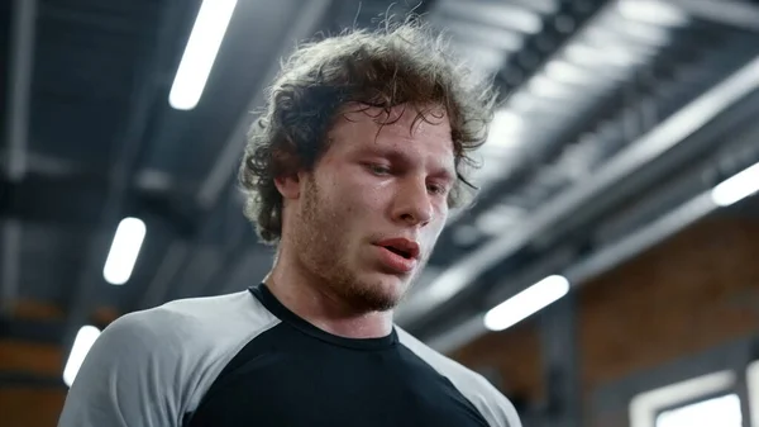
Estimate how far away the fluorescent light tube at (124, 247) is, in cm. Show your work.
Edge pixels: (136, 217), (112, 284)
Real size ≈ 35.3 cm
Apparent size = √((136 − 112)² + (284 − 217)²) = 71 px
Focal length ≈ 1040 px
Depth = focal length × real size ÷ apparent size = 1040 × 35.3 ÷ 71 = 517.1 cm
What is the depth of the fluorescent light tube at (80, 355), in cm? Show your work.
Edge pixels: (95, 326), (64, 382)
Real size ≈ 42.0 cm
Apparent size = √((95 − 64)² + (382 − 326)²) = 64 px
Depth = focal length × real size ÷ apparent size = 1040 × 42.0 ÷ 64 = 682.5 cm
